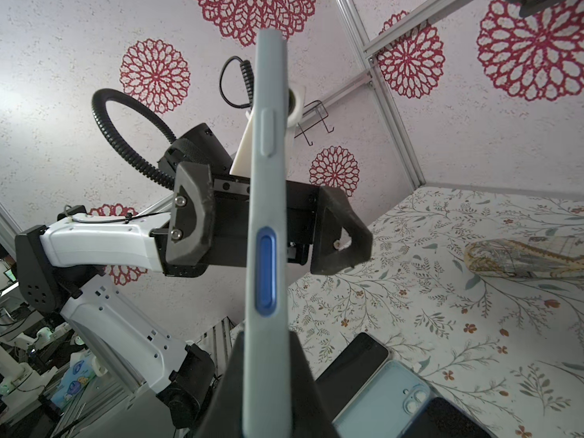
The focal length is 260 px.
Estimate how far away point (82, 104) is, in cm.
64.1
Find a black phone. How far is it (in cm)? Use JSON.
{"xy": [363, 357], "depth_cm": 43.4}
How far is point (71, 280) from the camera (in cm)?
39.4
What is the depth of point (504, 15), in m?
0.472
